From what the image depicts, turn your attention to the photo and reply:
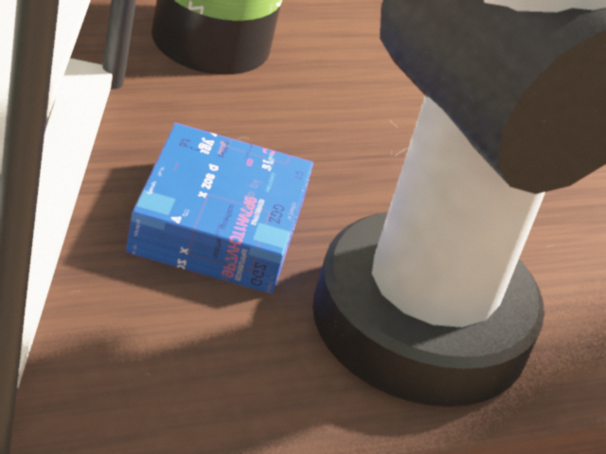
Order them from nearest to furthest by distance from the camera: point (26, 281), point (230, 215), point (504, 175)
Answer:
point (26, 281), point (504, 175), point (230, 215)

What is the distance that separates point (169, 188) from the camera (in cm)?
74.0

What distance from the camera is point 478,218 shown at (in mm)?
649

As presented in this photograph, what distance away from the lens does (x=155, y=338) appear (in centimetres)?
69.7

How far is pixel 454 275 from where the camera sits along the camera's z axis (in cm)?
67.2

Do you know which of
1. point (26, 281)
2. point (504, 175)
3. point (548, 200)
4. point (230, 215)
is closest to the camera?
point (26, 281)

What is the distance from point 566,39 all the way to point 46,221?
0.958 ft

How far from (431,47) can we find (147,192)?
19.1 centimetres

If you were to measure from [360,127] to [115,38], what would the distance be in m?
0.157

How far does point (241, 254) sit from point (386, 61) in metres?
0.253

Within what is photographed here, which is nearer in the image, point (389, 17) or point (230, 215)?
point (389, 17)

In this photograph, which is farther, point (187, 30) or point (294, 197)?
point (187, 30)

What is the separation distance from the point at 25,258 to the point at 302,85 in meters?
0.386

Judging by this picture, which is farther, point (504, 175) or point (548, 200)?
point (548, 200)

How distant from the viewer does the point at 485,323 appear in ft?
2.298

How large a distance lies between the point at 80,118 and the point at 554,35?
1.046ft

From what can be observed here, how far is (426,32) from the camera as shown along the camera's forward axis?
2.015ft

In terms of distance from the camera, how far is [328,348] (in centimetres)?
70.9

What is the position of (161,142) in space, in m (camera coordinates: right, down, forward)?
(-0.081, -0.048, 0.815)

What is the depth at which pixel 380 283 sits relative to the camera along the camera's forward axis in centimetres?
70.3

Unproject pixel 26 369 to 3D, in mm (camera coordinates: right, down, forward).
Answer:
(-128, 66, 665)

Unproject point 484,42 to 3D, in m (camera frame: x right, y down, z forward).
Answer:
(0.075, -0.076, 0.589)

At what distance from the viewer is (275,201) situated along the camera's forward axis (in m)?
0.750
